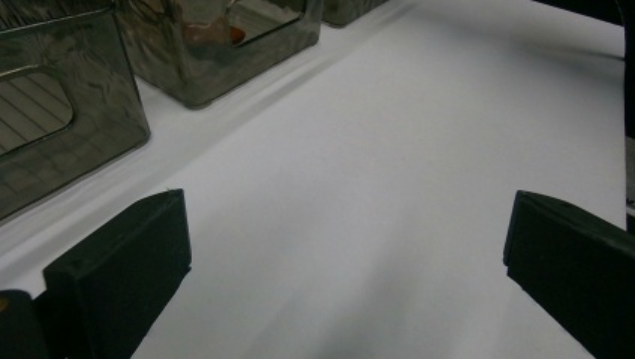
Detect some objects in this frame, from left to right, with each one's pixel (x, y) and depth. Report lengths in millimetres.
transparent gray plastic bin: [71, 105]; 148 mm
transparent gray plastic bin: [195, 51]; 191 mm

